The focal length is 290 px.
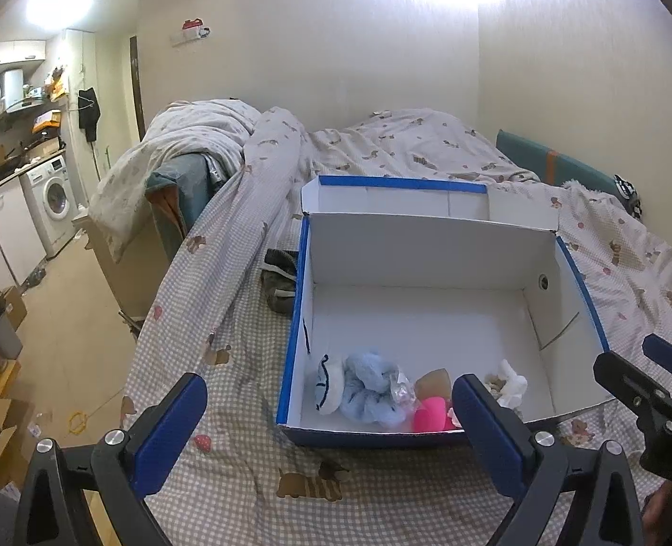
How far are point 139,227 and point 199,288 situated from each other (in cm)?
38.6

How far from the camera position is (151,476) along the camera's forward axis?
0.179 feet

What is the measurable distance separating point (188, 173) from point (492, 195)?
595mm

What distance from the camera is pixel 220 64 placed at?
1.230 m

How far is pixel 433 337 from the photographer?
0.354m

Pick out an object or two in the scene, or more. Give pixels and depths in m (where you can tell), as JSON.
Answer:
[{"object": "dark sock", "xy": [281, 277], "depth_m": 0.457}, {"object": "washing machine", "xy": [55, 199]}, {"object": "white cloth", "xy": [511, 382], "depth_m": 0.271}, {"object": "rumpled duvet", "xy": [380, 147], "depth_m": 1.162}]

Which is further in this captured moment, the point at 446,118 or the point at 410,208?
the point at 446,118

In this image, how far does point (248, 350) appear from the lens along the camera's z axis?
0.368 metres

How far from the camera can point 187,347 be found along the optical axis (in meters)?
0.348

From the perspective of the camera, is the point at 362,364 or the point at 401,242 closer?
the point at 362,364

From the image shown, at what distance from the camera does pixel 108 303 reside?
3.792 ft

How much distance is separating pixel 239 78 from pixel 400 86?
3.038ft

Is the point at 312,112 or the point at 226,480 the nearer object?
the point at 226,480

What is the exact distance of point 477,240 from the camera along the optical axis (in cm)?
33.5

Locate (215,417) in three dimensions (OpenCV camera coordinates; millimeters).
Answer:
(-133, 159, 275)

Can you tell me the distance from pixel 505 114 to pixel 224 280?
70.66 inches

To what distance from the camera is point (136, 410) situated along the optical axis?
0.895 ft

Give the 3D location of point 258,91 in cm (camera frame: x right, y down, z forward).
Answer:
(-42.3, -102.1, 136.5)
